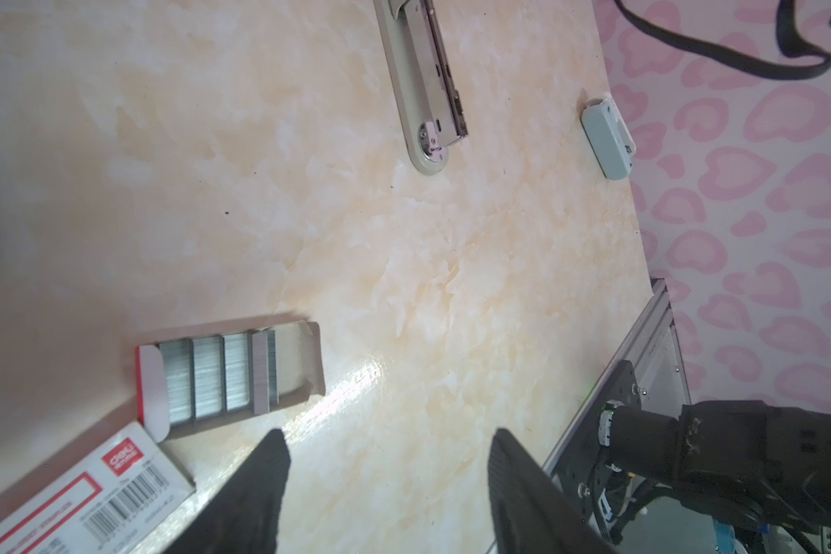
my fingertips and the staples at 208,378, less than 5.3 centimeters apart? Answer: no
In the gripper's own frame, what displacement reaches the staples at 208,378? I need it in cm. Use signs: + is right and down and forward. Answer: (-8.1, 2.7, 5.3)
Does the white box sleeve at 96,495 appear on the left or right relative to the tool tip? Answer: left
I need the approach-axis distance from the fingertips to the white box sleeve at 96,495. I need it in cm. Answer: 1.4
